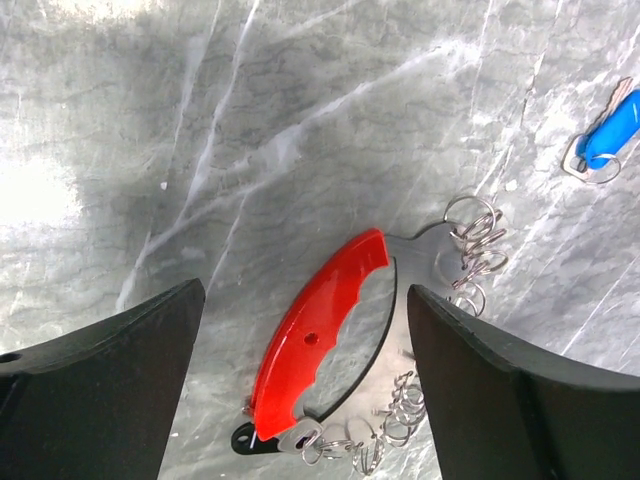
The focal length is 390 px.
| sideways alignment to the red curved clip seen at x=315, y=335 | right: 0.4 centimeters |
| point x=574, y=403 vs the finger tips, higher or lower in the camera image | lower |
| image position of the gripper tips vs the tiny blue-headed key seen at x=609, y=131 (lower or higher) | lower |
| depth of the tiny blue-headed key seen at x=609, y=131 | 19.9 centimeters |
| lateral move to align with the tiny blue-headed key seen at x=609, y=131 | right: 15.4 centimeters |
